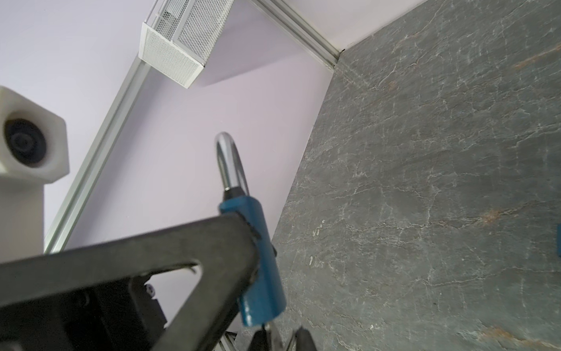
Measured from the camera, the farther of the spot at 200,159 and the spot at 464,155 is the spot at 200,159.
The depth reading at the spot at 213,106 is 61.8 centimetres.
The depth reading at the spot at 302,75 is 72.3 centimetres.
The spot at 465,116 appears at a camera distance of 33.3 centimetres.
